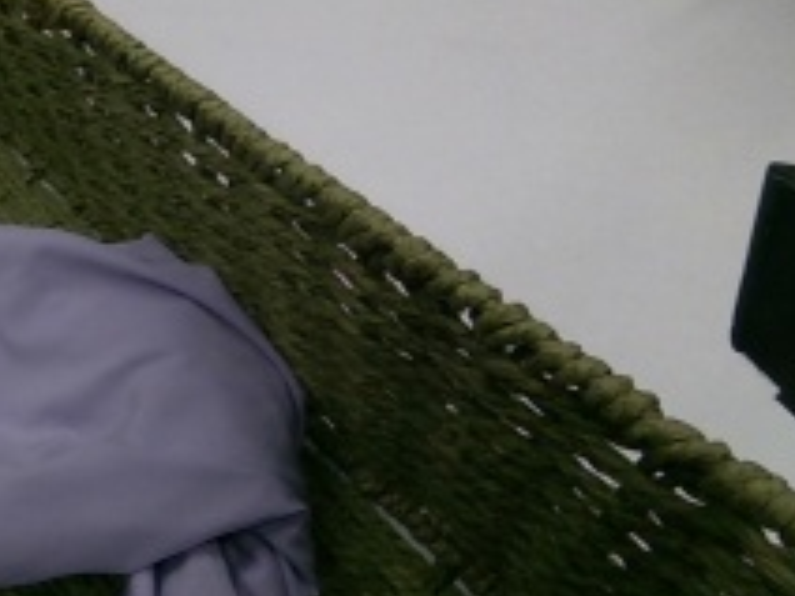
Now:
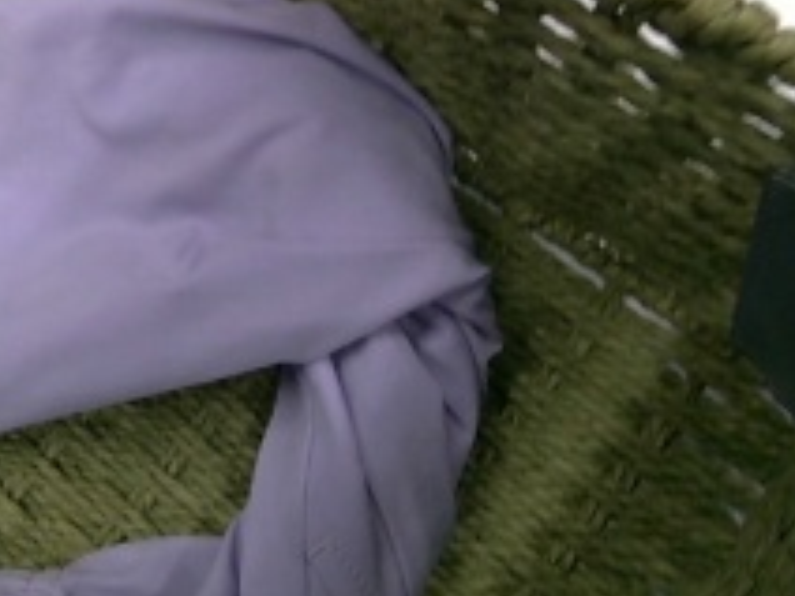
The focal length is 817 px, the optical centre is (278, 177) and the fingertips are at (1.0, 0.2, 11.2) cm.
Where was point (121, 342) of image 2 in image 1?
out of view
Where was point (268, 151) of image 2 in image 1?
[137, 375]
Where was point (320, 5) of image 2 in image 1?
[207, 268]
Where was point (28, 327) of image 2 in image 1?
out of view
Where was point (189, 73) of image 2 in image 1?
[92, 305]
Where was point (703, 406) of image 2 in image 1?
out of view
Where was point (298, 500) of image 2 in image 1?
out of view
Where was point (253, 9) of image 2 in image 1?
[155, 264]
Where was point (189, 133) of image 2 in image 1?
[80, 354]
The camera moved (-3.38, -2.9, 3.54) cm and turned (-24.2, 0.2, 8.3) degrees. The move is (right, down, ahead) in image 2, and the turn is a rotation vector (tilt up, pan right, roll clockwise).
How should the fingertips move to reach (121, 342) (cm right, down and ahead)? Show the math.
In image 1: out of view, so can't triangulate
Depth by eye ≈ 17.3 cm
Right of the camera = (x − centre x) × depth ÷ focal length = (121 − 278) × 17.3 ÷ 817 = -3.3 cm
Down from the camera = (y − centre y) × depth ÷ focal length = (342 − 177) × 17.3 ÷ 817 = 3.5 cm
Offset = (right, down, depth) − fingertips = (-3.3, 3.5, 17.3) − (1.0, 0.2, 11.2) = (-4.3, 3.3, 6.1) cm
Between the fingers? no
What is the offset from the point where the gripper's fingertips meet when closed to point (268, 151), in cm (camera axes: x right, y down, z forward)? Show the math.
In image 1: (137, 375)
Lens distortion: small
Corrected for the turn = (137, 375) rotated by (24.2, -0.2, -8.3) degrees = (141, 44)
Parallax in x = 141 − 268 = -127 px
Pixels from centre = 141 − 278 = -137 px
Depth = (focal length × move right − pixels from centre × move ahead) ÷ parallax = (817 × (-3.38) − (-137) × 3.54) ÷ (-127) = (-2761.46 − (-484.98)) ÷ (-127) = -2276.48 ÷ (-127) = 17.9 cm
Right of the camera = (x − centre x) × depth ÷ focal length = (268 − 278) × 17.9 ÷ 817 = -0.2 cm
Down from the camera = (y − centre y) × depth ÷ focal length = (151 − 177) × 17.9 ÷ 817 = -0.6 cm
Offset = (right, down, depth) − fingertips = (-0.2, -0.6, 17.9) − (1.0, 0.2, 11.2) = (-1.2, -0.8, 6.7) cm
Between the fingers? no
